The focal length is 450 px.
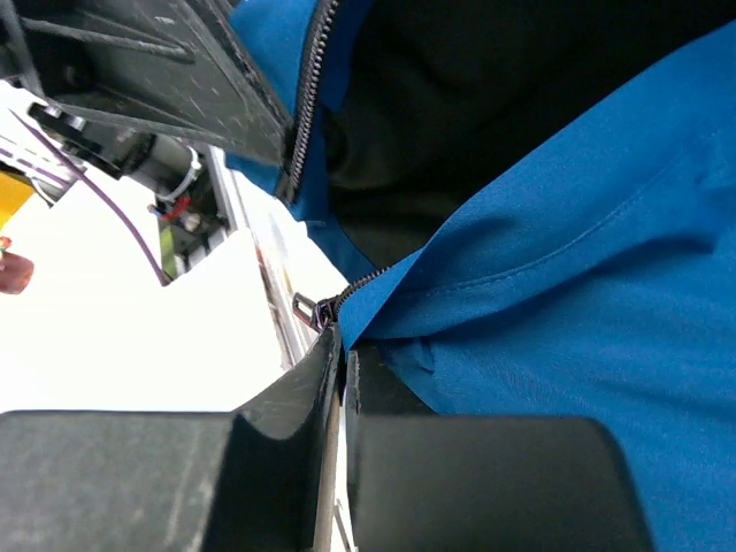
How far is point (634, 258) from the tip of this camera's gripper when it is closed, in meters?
0.13

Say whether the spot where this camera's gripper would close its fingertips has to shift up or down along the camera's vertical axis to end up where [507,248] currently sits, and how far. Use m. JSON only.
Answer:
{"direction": "up", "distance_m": 0.030}

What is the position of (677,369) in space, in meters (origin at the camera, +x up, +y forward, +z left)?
(-0.034, 0.175, -0.122)

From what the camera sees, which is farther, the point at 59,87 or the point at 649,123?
the point at 649,123

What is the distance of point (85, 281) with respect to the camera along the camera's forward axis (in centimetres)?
56.8

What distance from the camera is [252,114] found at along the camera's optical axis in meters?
0.12

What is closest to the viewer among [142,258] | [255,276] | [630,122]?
[630,122]

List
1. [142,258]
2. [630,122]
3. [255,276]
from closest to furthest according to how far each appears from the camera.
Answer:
1. [630,122]
2. [255,276]
3. [142,258]

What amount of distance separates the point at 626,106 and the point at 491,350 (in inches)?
4.54

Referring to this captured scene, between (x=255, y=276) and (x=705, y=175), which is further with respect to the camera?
(x=255, y=276)

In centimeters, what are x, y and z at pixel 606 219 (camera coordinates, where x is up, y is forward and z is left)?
(2.7, 18.8, -10.0)

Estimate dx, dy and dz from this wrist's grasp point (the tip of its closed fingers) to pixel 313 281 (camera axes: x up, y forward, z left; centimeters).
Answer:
(1.8, 20.0, 3.6)

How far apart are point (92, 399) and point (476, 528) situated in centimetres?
52.6

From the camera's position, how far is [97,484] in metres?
0.03

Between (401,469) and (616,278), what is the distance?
194 mm

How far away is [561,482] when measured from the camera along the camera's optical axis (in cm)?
3.0

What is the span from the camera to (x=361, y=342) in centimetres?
12.3

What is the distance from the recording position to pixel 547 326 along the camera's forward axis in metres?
0.19

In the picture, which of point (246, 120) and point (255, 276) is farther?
point (255, 276)

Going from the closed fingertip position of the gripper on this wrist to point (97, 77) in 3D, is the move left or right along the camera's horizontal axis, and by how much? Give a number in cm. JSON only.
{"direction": "left", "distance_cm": 8.1}

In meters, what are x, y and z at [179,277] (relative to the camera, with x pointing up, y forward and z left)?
(0.005, 0.449, 0.188)

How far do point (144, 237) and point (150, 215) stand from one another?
1.16 inches

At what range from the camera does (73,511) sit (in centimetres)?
2.9

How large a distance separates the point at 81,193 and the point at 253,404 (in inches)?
29.93

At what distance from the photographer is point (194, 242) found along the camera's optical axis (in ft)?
1.50

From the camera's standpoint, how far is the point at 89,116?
0.14 metres

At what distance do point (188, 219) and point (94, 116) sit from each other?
1.155 ft
